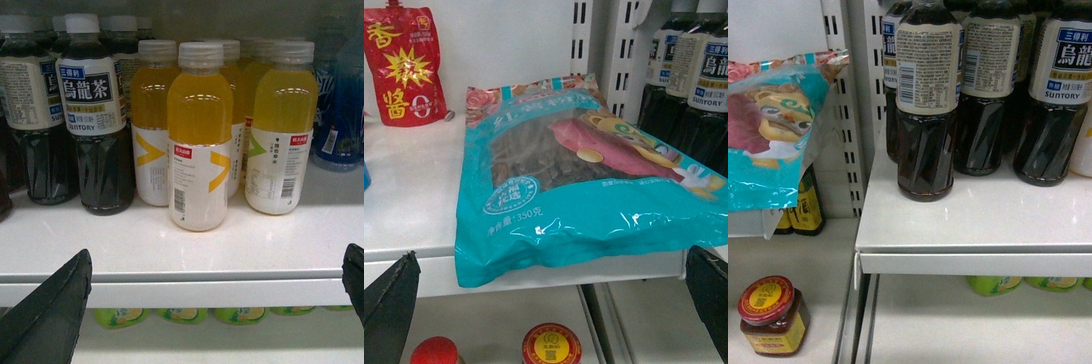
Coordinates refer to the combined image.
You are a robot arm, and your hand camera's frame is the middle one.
Operator: Does the hand's line of travel pass the teal snack bag at pixel (579,187) at a distance of 0.9 in or less? Return a boolean.
Robot: False
Operator: the move, not forward, that aims the claw at the red pouch at pixel (399,65)? Answer in inches.
Robot: Left 6.5 in, up 0.0 in
Operator: How far must I push the gripper forward so the fingertips line up with the red pouch at pixel (399,65)? Answer in inches.
Robot: 14.8 in
Operator: How far ahead, along the approach direction, is the teal snack bag at pixel (579,187) from the gripper fingers? Answer in inches.
Robot: 4.4 in
